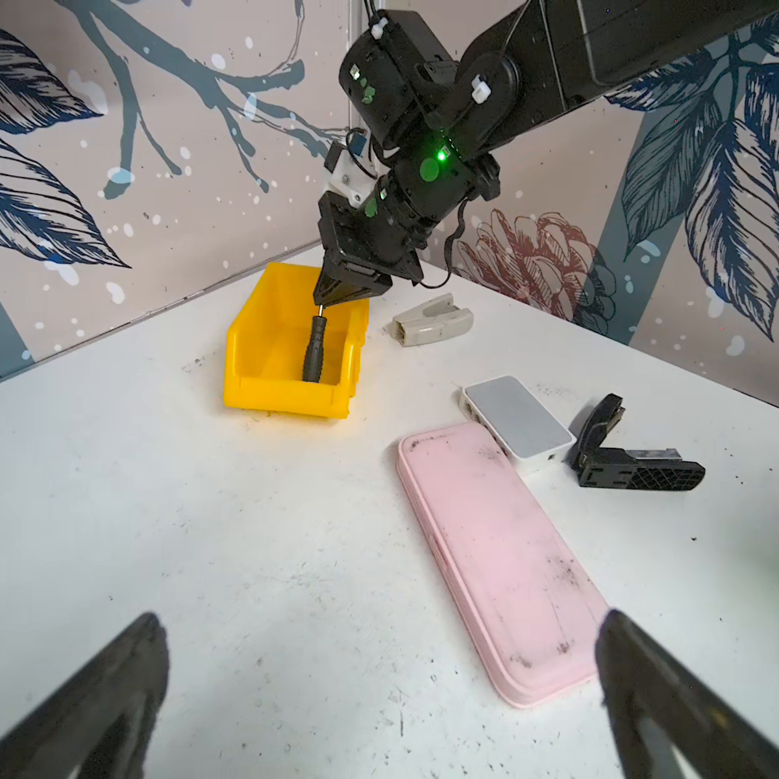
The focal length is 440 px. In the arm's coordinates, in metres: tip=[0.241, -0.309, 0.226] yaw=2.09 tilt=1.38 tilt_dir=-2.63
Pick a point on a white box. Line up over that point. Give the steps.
White box: pixel (519, 422)
Going straight down, the gripper lands: below the picture
Offset right in the picture: about 0.151 m
Offset up in the picture: about 0.270 m
Picture right, in the arm's axes = (cos(yaw), sin(yaw)) = (cos(2.09), sin(2.09)) = (-0.496, 0.868)
Picture up, in the arm's axes = (-sin(yaw), cos(yaw)) = (-0.868, -0.496)
Move = offset right * picture right + offset up * picture up = 0.151 * (-0.496, 0.868) + 0.270 * (-0.868, -0.496) = (-0.309, -0.003) m
Target = tip + move = (0.241, -0.309) + (-0.309, -0.003) = (-0.068, -0.312) m
Length of the move = sqrt((-0.309)^2 + (-0.003)^2) = 0.309 m
Lined up to begin with (within 0.02 m)? 0.309 >= 0.02, so no
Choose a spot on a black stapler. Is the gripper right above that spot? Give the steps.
Black stapler: pixel (628, 459)
Going straight down, the gripper lands: below the picture
Offset right in the picture: about 0.233 m
Offset up in the picture: about 0.220 m
Picture right, in the arm's axes = (cos(yaw), sin(yaw)) = (cos(2.09), sin(2.09)) = (-0.496, 0.868)
Picture up, in the arm's axes = (-sin(yaw), cos(yaw)) = (-0.868, -0.496)
Move = offset right * picture right + offset up * picture up = 0.233 * (-0.496, 0.868) + 0.220 * (-0.868, -0.496) = (-0.307, 0.093) m
Target = tip + move = (0.241, -0.309) + (-0.307, 0.093) = (-0.066, -0.216) m
Length of the move = sqrt((-0.307)^2 + 0.093^2) = 0.321 m
Lined up (within 0.02 m)? 0.321 >= 0.02, so no
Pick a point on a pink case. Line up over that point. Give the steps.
Pink case: pixel (500, 559)
Going straight down, the gripper lands: below the picture
Offset right in the picture: about 0.098 m
Offset up in the picture: about 0.129 m
Picture right, in the arm's axes = (cos(yaw), sin(yaw)) = (cos(2.09), sin(2.09)) = (-0.496, 0.868)
Picture up, in the arm's axes = (-sin(yaw), cos(yaw)) = (-0.868, -0.496)
Move = offset right * picture right + offset up * picture up = 0.098 * (-0.496, 0.868) + 0.129 * (-0.868, -0.496) = (-0.161, 0.021) m
Target = tip + move = (0.241, -0.309) + (-0.161, 0.021) = (0.080, -0.288) m
Length of the move = sqrt((-0.161)^2 + 0.021^2) = 0.162 m
Lined up to begin with (within 0.02 m)? 0.162 >= 0.02, so no
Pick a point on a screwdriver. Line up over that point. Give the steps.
Screwdriver: pixel (316, 346)
Going straight down, the gripper lands: below the picture
Offset right in the picture: about -0.051 m
Offset up in the picture: about 0.332 m
Picture right, in the arm's axes = (cos(yaw), sin(yaw)) = (cos(2.09), sin(2.09)) = (-0.496, 0.868)
Picture up, in the arm's axes = (-sin(yaw), cos(yaw)) = (-0.868, -0.496)
Move = offset right * picture right + offset up * picture up = -0.051 * (-0.496, 0.868) + 0.332 * (-0.868, -0.496) = (-0.263, -0.209) m
Target = tip + move = (0.241, -0.309) + (-0.263, -0.209) = (-0.022, -0.518) m
Length of the move = sqrt((-0.263)^2 + (-0.209)^2) = 0.336 m
Lined up to begin with (within 0.02 m)? 0.336 >= 0.02, so no
